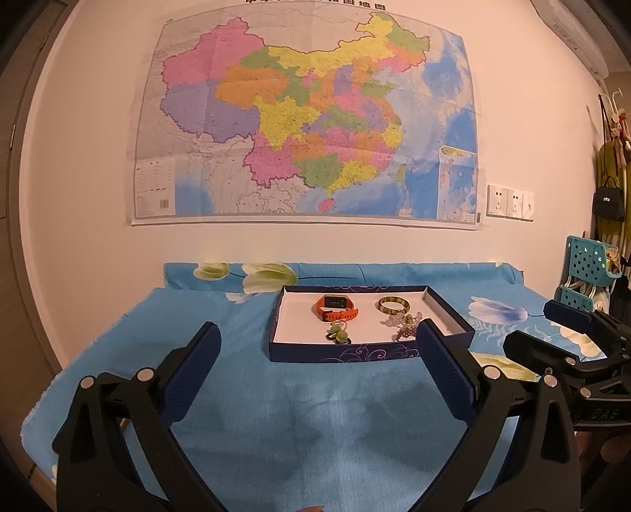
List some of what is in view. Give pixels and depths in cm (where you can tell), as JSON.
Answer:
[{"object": "large map", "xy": [308, 118], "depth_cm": 46.8}, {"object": "teal perforated basket rack", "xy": [588, 268]}, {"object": "green-gold bangle", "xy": [392, 304]}, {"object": "small green charm", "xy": [338, 334], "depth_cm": 33.3}, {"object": "orange watch", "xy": [335, 307]}, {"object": "dark blue tray", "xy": [339, 353], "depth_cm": 28.5}]

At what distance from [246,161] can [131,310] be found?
389mm

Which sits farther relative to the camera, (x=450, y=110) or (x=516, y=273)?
(x=516, y=273)

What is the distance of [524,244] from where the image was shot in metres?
0.589

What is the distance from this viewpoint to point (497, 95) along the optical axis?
1.514 feet

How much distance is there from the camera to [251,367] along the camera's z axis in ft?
0.893

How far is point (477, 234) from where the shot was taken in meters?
0.567

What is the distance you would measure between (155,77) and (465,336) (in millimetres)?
876

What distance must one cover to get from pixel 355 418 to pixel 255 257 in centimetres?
41.4

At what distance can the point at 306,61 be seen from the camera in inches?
16.90

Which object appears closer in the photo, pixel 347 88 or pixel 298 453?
pixel 298 453

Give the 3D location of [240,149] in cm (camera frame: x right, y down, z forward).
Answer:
(-16.7, -23.0, 47.8)

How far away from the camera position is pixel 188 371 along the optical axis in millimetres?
73

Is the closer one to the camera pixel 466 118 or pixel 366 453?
pixel 366 453

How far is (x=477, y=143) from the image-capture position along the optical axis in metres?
0.502

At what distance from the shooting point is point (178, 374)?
6.6 cm

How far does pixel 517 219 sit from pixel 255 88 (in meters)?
0.823

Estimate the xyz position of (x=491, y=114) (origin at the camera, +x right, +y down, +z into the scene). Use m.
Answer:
(0.506, -0.406, 0.480)
